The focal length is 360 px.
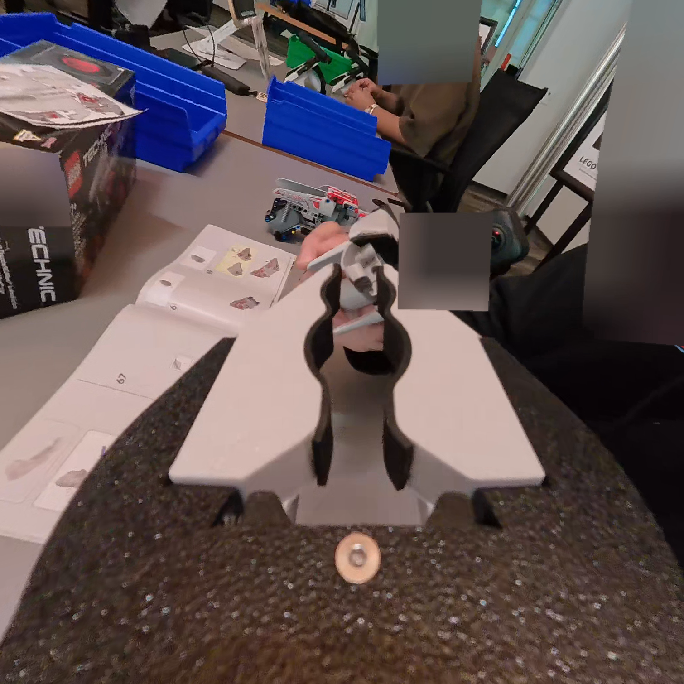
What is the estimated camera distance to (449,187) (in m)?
1.260

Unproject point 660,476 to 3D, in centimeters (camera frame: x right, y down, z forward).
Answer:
(23.3, 9.6, 26.6)

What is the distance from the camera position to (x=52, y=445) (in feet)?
0.881

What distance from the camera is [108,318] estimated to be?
13.86 inches

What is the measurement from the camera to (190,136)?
1.720 feet

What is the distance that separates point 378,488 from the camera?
0.330 metres

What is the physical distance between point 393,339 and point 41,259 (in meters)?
0.331

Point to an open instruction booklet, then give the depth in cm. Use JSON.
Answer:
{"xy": [227, 272], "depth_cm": 45.1}

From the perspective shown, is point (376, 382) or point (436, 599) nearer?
point (436, 599)

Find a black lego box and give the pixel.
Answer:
[20,202]

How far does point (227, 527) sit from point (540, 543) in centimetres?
4.9

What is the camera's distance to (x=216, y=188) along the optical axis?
0.577 meters

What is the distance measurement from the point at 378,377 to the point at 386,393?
22 mm

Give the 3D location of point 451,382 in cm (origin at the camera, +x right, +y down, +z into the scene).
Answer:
(2.5, 0.9, 8.3)

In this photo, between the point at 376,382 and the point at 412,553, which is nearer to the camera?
the point at 412,553

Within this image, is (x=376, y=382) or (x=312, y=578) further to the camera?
(x=376, y=382)

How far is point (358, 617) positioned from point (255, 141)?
0.888 metres

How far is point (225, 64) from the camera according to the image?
1115mm

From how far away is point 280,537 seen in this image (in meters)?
0.056
